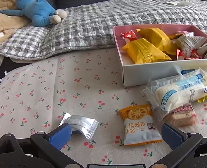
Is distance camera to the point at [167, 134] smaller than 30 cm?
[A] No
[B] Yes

B

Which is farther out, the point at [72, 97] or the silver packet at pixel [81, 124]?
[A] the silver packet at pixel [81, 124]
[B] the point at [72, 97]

B

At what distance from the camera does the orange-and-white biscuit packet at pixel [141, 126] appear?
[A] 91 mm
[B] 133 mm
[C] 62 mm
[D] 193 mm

D

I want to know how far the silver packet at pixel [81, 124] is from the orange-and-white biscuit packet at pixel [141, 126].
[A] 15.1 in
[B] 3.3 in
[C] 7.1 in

B

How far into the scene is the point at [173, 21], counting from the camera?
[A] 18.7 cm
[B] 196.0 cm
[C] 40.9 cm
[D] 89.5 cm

C

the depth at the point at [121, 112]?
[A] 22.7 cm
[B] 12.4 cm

A

